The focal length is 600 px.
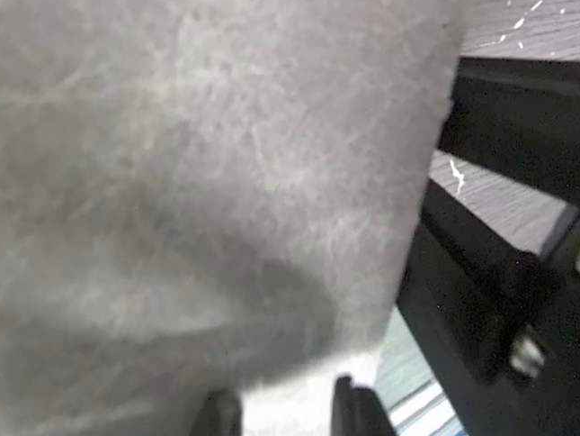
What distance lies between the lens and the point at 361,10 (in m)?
0.073

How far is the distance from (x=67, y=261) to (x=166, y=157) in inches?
0.66

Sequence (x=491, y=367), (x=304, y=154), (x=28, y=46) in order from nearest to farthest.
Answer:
(x=28, y=46) < (x=304, y=154) < (x=491, y=367)

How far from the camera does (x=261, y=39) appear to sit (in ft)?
0.225

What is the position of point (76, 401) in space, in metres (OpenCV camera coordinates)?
(-0.029, 0.022, 0.088)

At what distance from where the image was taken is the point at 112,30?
60 millimetres

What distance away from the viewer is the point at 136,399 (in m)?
0.093

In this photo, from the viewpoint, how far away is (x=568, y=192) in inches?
3.39

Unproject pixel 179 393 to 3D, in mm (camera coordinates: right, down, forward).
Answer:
(-16, 23, 96)

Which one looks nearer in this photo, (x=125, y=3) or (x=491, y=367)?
(x=125, y=3)

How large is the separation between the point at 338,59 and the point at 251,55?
0.013 m

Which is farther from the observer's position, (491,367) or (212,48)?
(491,367)

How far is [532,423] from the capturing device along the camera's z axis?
0.103 metres

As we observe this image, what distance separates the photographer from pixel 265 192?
0.083 m

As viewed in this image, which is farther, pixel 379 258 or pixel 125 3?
pixel 379 258

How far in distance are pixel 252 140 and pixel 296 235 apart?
0.059 ft

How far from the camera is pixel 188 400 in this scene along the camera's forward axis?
9.8 centimetres

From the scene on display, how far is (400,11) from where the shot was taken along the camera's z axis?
0.249ft

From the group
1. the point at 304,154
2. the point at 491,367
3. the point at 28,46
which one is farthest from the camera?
the point at 491,367

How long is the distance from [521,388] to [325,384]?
32mm

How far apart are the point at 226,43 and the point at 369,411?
55 millimetres

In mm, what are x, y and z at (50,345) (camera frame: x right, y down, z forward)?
(-30, 14, 81)
